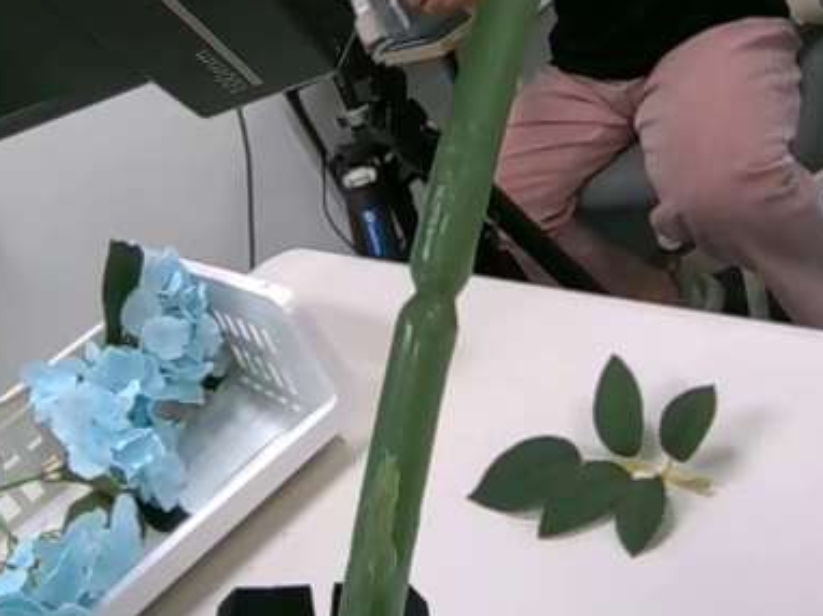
- Actual length of the green leaf near <619, 406>, please. [m] Digits only.
= 0.056
- Estimate the green leaf near <619, 406>'s real width, not how big it looks in the image. [m] Digits only.
= 0.027
- Estimate the camera's range to the green leaf near <619, 406>. [m] Digits only.
= 0.482
